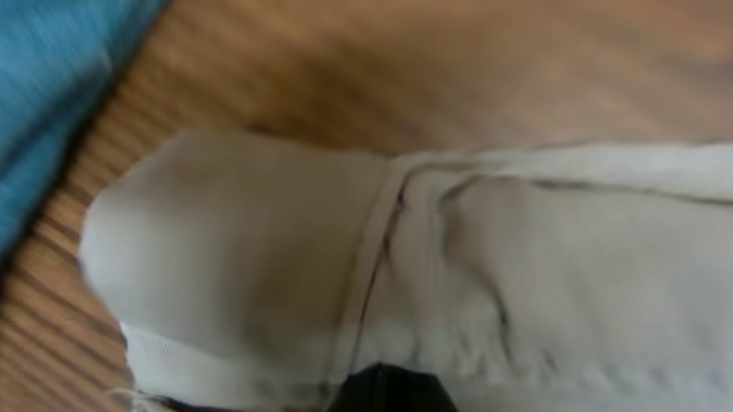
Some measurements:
In the real scene, the spot at 408,7 and the spot at 625,211 are separated by 7.2 cm, point to point.
Measured in 3D, the distance from the spot at 383,258 to the spot at 431,117 is 3.6 cm.
Along the camera's viewing axis, the spot at 482,298 is 12.3 cm out.
Seen from the camera, the spot at 383,258 lies at a depth of 12.5 cm.
The distance between the lens and the spot at 625,211 is 12.4 cm.
